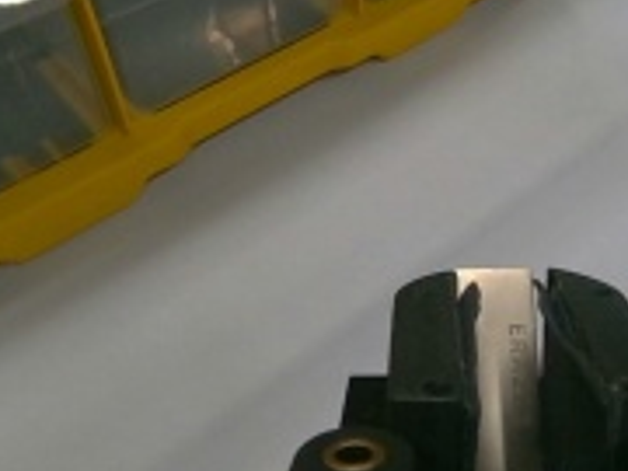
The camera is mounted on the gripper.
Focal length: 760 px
distance camera to pixel (179,50) ... 314 mm
distance camera to pixel (486,252) ... 305 mm
distance camera to pixel (389,113) ... 357 mm
